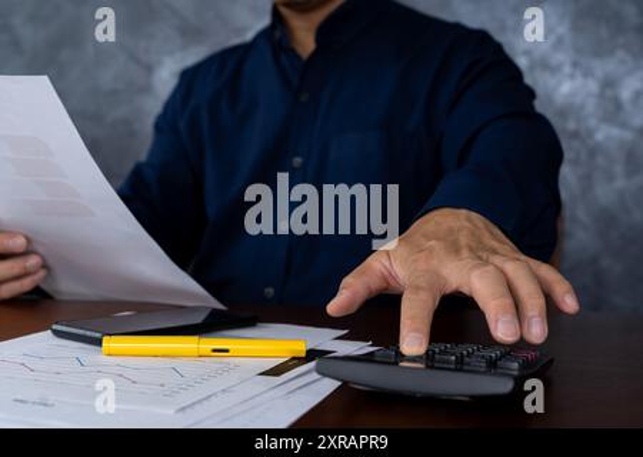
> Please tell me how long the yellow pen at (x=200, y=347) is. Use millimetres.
Around 144 millimetres long.
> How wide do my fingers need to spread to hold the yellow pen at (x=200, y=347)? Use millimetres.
Somewhere near 13 millimetres.
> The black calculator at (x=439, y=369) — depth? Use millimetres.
Approximately 765 millimetres.
